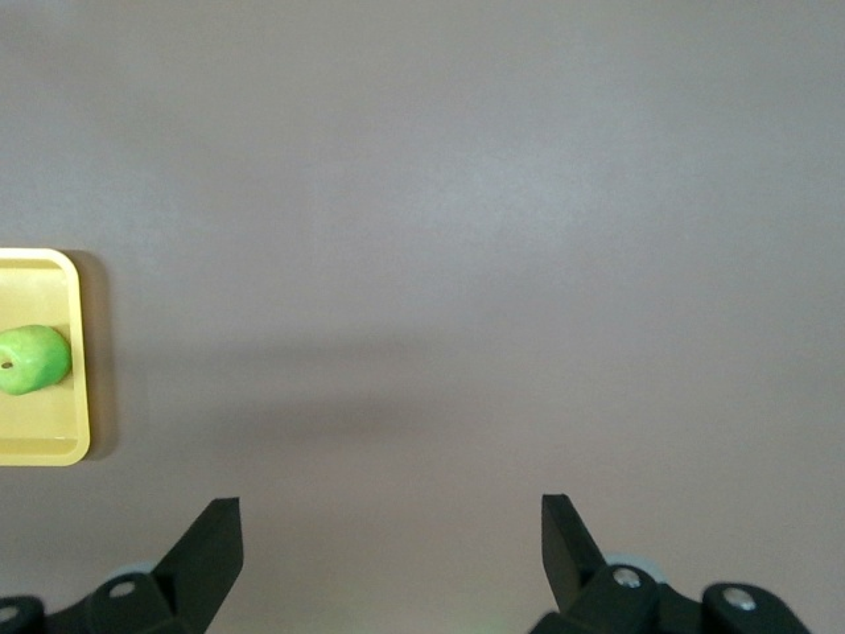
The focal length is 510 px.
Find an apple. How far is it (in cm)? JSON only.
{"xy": [33, 359], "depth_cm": 56.4}
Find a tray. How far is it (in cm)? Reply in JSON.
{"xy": [81, 357], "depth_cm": 60.0}
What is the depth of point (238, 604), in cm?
67.1
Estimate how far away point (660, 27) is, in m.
0.57
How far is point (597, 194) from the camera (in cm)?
59.7
